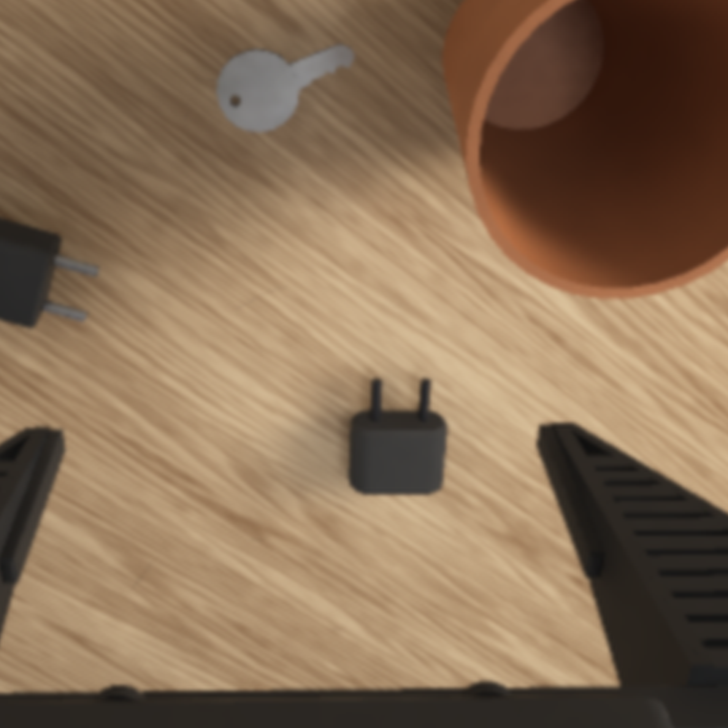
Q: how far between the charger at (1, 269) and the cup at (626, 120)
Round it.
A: 21 cm
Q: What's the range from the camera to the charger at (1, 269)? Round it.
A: 32 cm
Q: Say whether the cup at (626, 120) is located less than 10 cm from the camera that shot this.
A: no
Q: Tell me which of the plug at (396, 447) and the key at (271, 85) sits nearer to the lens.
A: the key
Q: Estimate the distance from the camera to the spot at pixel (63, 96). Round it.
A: 32 cm
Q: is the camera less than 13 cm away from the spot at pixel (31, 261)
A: no
